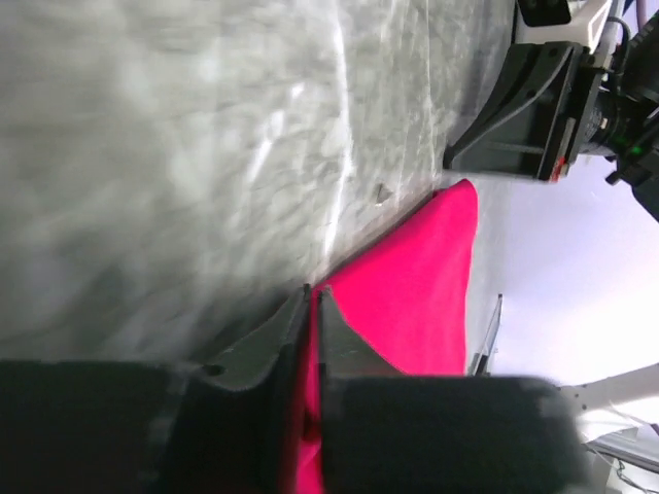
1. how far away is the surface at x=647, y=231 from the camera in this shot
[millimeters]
691 millimeters
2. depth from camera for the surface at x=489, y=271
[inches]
25.0 inches
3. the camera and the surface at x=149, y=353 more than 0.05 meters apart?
yep
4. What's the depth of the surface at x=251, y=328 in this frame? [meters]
0.133 meters
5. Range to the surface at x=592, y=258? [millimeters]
755 millimeters
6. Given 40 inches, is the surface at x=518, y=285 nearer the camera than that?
yep
